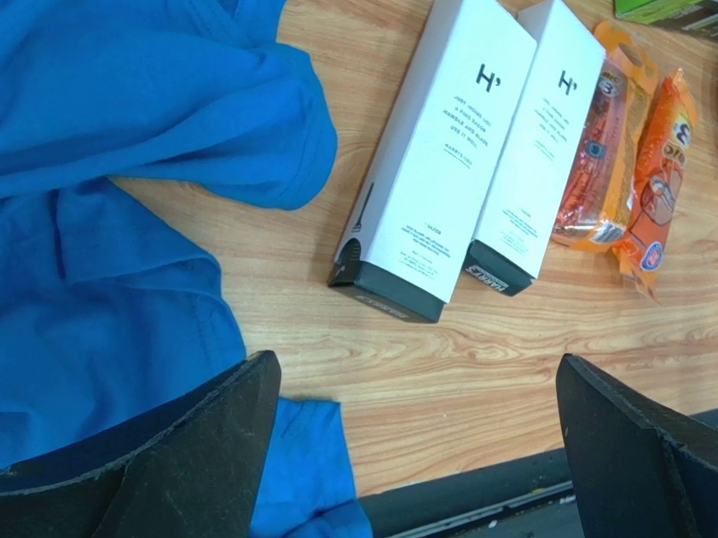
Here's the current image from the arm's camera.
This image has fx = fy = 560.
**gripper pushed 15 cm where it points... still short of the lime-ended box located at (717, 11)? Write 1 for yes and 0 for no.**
1

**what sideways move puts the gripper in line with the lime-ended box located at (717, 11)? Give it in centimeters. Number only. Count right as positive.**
23

